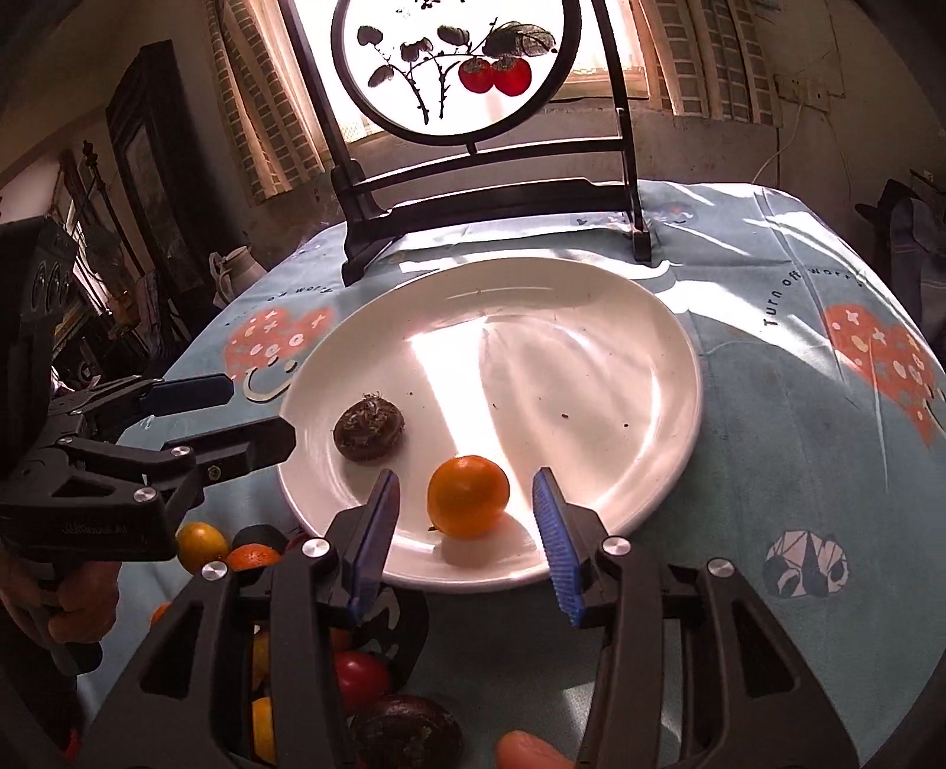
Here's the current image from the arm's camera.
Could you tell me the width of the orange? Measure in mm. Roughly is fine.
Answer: 34 mm
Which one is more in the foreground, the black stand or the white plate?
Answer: The white plate
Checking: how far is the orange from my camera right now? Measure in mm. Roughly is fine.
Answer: 140 mm
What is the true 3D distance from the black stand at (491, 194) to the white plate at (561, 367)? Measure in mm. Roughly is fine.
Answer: 264 mm
